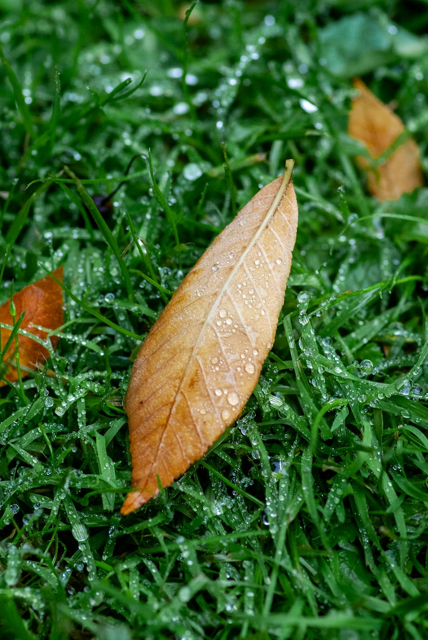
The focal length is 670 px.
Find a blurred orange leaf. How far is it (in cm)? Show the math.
Position in the image: (378, 141)
Edge pixels: (355, 79), (403, 192)
Size in pixels = √((403 − 355)² + (192 − 79)²) = 123 px
Real size ≈ 3.4 cm
Depth = focal length × real size / size in pixels = 670 × 3.4 / 123 = 18.5 cm
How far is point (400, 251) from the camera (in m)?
0.17
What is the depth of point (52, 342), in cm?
14.9
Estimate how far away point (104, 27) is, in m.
0.20
